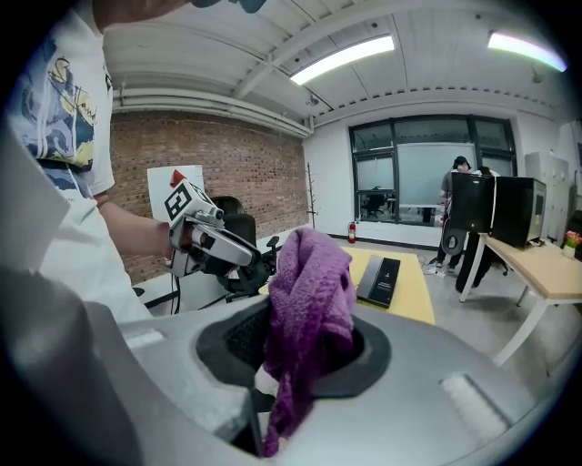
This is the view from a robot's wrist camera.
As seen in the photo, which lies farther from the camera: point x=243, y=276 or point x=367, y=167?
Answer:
Point x=367, y=167.
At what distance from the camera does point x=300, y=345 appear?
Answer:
6 cm.
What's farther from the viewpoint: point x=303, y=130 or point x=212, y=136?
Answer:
Point x=303, y=130.
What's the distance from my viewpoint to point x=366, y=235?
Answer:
264 cm.
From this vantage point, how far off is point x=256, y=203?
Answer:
228 cm.
